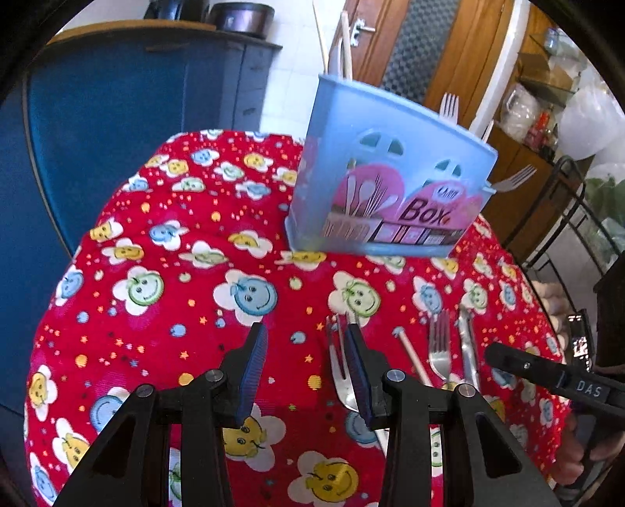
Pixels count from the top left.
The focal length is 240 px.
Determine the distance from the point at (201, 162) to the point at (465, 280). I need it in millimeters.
They're about 338mm apart.

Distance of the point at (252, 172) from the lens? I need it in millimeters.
Roughly 277mm from the viewpoint.

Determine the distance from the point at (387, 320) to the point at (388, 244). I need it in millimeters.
~68mm

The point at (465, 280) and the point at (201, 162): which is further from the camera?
That's the point at (201, 162).

